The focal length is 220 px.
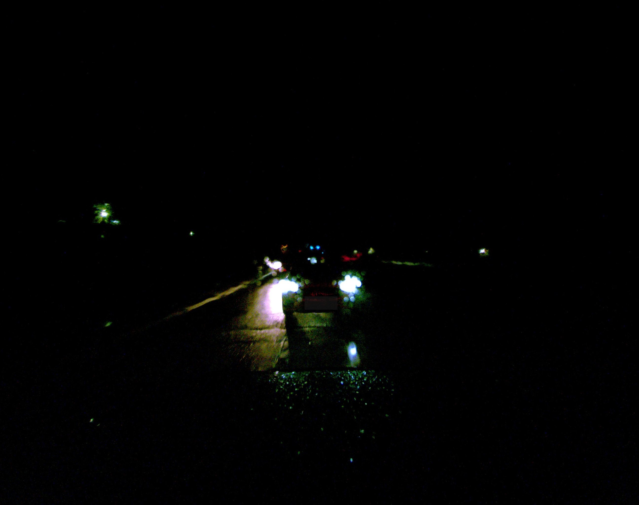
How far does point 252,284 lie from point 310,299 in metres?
8.97

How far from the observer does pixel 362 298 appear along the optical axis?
835cm

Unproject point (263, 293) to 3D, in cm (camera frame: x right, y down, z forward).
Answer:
(-254, 170, 1003)

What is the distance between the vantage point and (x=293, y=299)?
5.01 m

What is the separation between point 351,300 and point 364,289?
17.4 ft

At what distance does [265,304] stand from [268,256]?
6028 centimetres

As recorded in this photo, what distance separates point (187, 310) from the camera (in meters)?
6.75

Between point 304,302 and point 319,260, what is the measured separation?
2190 mm

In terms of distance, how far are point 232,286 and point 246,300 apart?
3.18 meters

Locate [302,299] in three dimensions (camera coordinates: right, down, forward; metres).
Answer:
(-0.41, 0.98, 4.96)

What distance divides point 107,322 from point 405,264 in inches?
822

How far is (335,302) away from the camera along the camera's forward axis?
5214 mm

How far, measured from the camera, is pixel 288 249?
71673mm

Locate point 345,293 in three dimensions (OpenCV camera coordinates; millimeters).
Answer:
(614, 950, 5556)

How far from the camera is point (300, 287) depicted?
5.15 meters

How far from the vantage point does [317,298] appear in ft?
15.9

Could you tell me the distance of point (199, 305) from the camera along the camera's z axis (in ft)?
24.2

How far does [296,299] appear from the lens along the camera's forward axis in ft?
16.2
